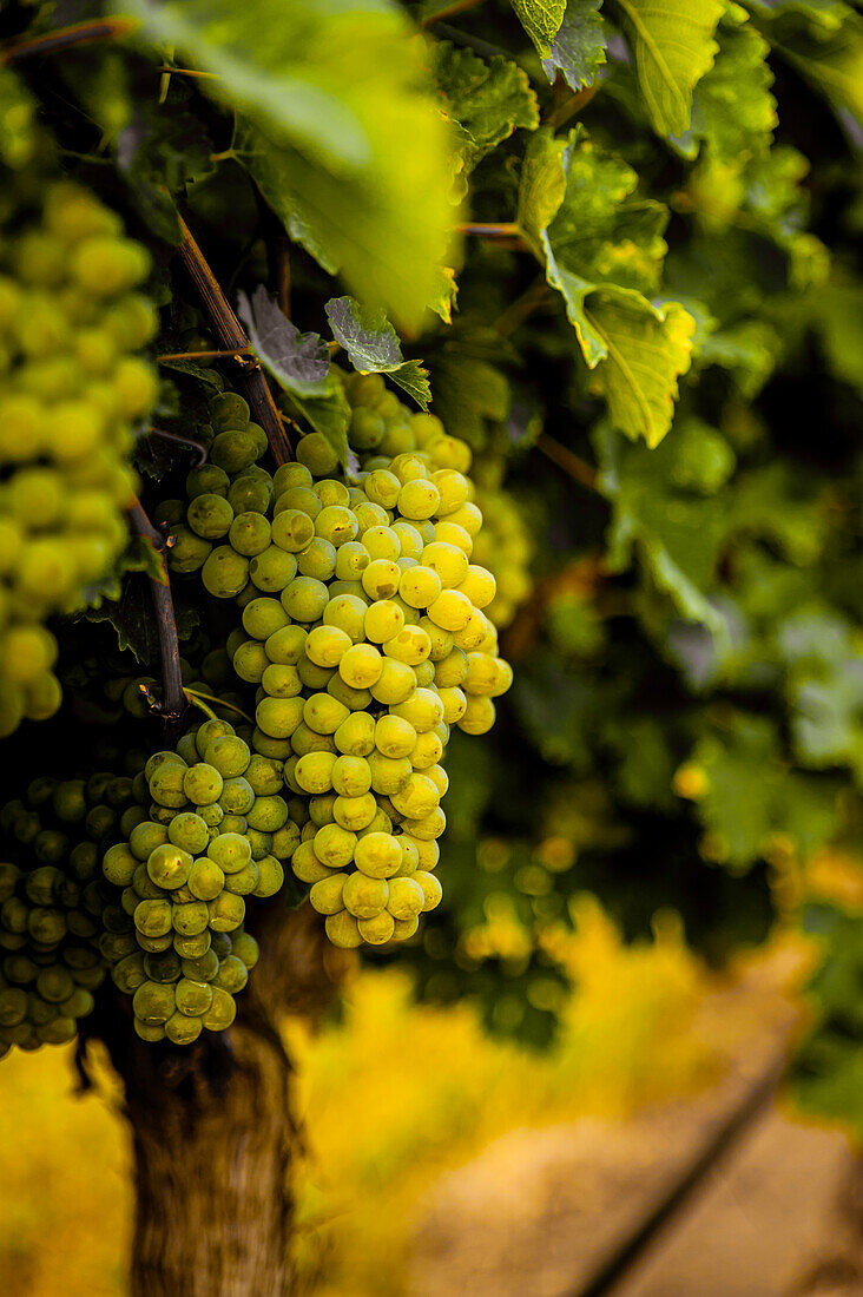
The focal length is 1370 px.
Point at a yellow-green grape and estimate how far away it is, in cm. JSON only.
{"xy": [344, 660], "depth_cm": 41.2}
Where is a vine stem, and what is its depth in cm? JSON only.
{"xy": [235, 344], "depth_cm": 43.1}
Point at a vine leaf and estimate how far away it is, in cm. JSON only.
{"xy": [607, 276], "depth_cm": 51.9}
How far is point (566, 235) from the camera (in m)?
0.518
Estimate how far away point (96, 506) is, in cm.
33.9
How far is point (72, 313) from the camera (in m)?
0.338
